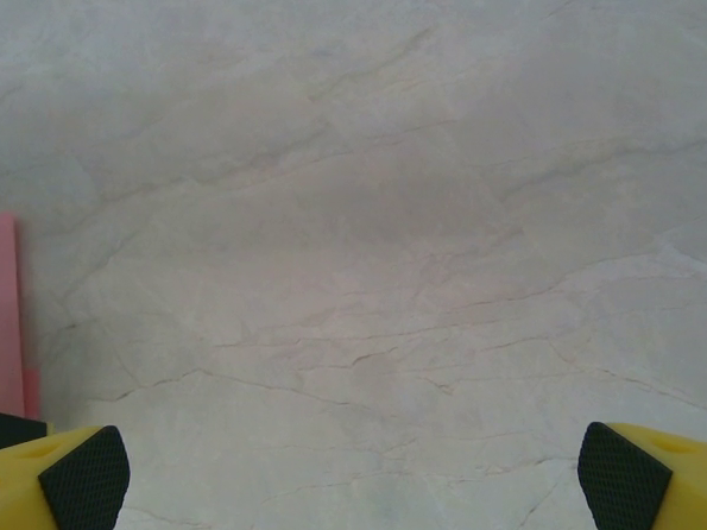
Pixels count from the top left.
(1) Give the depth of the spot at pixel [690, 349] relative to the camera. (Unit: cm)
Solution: 26.5 cm.
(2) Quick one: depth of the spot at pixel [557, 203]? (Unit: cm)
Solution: 28.7 cm.
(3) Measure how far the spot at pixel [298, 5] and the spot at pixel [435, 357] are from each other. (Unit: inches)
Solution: 10.0 in.
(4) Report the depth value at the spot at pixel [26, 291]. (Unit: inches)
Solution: 11.2 in.
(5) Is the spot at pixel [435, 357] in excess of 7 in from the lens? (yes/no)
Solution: Yes.
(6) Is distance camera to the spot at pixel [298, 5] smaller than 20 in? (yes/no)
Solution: Yes.
